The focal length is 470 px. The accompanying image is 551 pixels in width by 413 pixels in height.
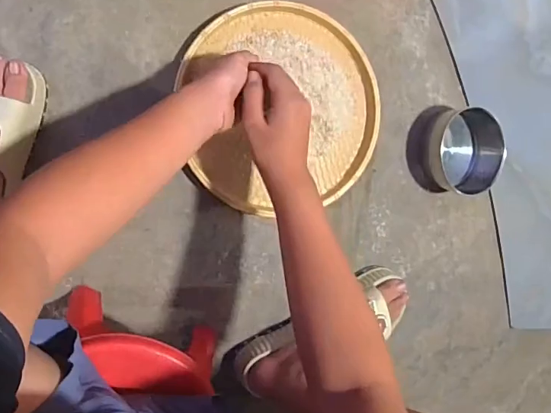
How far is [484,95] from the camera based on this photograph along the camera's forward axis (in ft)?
2.073

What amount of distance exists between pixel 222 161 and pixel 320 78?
0.162 meters

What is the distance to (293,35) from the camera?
1.901 feet

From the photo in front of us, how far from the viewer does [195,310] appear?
1.983 feet

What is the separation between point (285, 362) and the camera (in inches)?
22.17

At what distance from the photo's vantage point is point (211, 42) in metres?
0.546

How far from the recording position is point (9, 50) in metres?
0.482

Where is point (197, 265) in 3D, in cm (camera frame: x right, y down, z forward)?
(-9.8, 7.6, 59.5)

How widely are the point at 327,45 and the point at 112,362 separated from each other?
46.8cm

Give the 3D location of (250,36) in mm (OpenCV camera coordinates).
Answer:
(-27, -211, 562)

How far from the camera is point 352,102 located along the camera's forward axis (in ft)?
2.005

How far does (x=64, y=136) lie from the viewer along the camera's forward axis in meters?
0.522

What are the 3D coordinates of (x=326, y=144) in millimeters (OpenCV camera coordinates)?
(67, -78, 606)

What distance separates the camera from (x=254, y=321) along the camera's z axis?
24.59 inches
